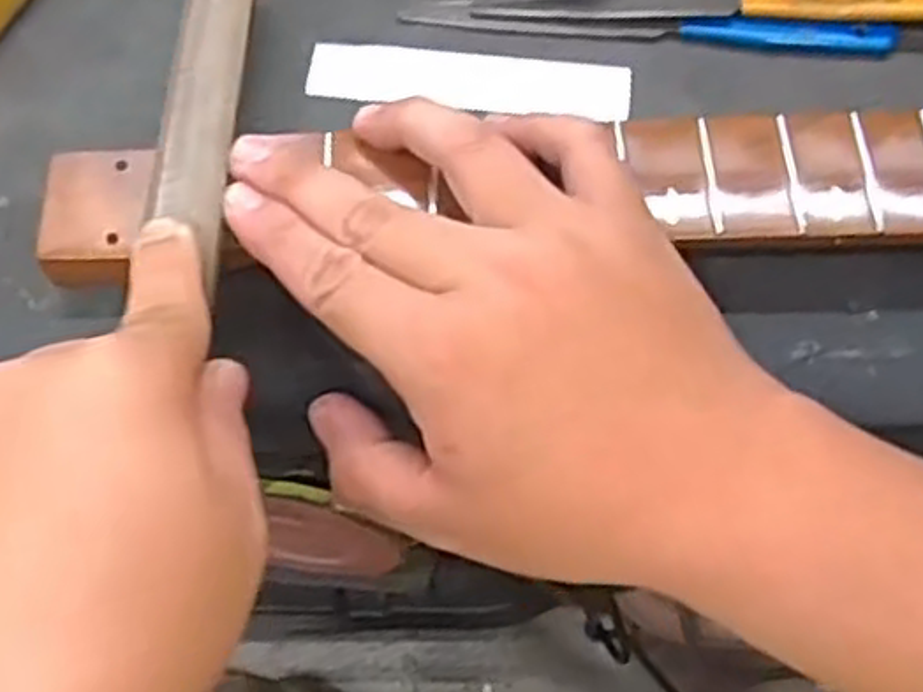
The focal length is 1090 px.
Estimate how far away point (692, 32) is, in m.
0.413
